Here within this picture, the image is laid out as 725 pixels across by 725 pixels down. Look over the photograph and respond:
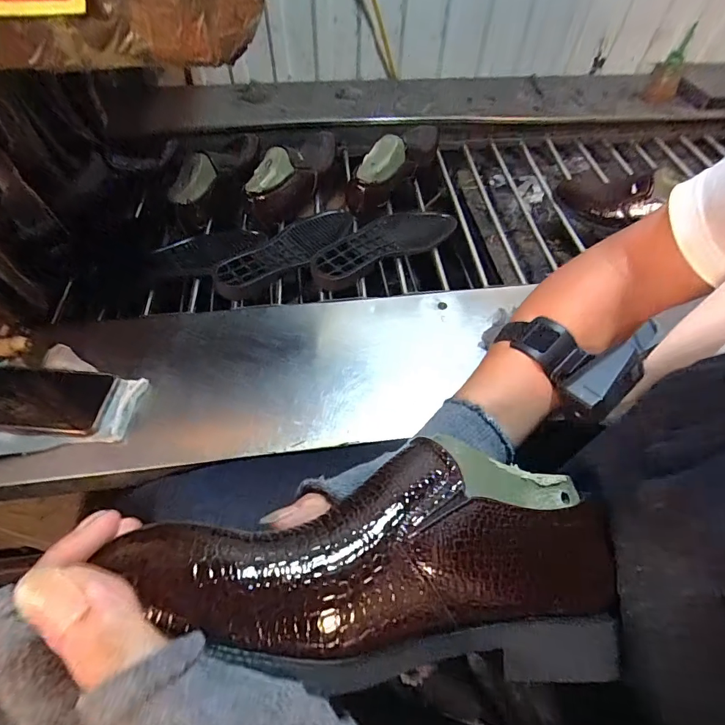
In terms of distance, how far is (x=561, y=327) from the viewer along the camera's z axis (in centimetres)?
33.1

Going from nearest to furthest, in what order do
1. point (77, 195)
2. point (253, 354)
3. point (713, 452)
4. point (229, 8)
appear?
point (713, 452)
point (229, 8)
point (253, 354)
point (77, 195)

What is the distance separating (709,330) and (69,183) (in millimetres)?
806

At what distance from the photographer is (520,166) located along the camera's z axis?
93.6 centimetres

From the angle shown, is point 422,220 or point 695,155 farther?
point 695,155

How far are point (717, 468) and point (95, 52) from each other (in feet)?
1.57

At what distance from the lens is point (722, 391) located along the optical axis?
0.721ft

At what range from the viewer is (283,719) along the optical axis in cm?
14.9

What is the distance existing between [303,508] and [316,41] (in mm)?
1097

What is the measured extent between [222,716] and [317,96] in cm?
107.3

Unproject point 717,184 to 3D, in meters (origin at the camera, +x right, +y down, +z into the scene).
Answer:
(0.227, -0.114, 0.261)

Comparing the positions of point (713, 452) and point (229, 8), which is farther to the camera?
point (229, 8)

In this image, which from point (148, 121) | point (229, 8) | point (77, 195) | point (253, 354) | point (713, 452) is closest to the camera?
point (713, 452)

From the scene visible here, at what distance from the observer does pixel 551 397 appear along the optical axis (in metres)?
0.33

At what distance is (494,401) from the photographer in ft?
1.08

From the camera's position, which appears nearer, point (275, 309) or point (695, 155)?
point (275, 309)

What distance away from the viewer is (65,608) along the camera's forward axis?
0.456 ft

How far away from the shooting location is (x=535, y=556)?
230 mm

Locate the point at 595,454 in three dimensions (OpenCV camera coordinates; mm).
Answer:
(161, 63, 290)

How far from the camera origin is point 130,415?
493 mm

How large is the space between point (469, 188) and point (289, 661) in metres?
0.97

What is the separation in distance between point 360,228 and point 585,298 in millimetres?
456

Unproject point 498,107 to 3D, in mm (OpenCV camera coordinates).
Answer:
(309, -580, 932)
